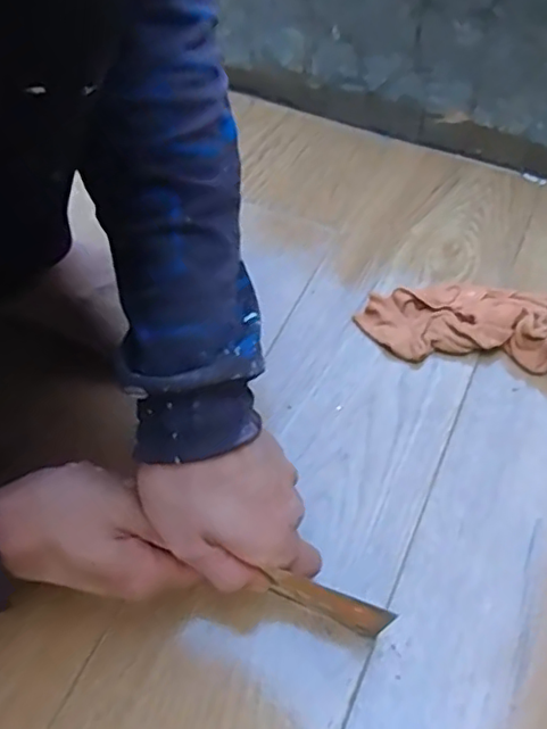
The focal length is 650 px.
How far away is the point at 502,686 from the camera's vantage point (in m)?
0.373

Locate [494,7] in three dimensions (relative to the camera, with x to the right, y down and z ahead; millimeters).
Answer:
(176, -285, 507)

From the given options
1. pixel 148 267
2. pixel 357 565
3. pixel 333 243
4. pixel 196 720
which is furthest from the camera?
pixel 333 243

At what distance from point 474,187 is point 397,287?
0.154 metres

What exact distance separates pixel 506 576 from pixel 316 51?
48.7cm

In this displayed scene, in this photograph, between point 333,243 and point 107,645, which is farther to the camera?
point 333,243

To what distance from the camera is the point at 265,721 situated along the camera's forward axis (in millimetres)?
369

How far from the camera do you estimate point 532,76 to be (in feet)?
1.763

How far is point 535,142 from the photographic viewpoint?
582 millimetres

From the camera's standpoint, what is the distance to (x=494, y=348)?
1.631 ft

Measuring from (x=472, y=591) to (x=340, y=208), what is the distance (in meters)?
0.351

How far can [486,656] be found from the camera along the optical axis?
38.1 cm

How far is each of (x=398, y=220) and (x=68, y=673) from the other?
43.6cm

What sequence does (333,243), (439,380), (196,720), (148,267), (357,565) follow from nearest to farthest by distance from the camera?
1. (148,267)
2. (196,720)
3. (357,565)
4. (439,380)
5. (333,243)

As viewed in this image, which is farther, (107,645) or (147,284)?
(107,645)

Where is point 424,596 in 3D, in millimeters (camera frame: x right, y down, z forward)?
(95, 145, 403)

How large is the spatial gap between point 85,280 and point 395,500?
0.885ft

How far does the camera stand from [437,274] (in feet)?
1.798

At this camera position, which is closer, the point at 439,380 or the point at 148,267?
the point at 148,267

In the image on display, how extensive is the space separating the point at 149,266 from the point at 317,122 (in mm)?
414

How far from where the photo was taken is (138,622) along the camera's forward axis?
399mm

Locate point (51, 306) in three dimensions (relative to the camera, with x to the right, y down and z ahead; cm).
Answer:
(-15.9, -4.2, 47.8)

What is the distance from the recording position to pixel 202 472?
0.325 metres
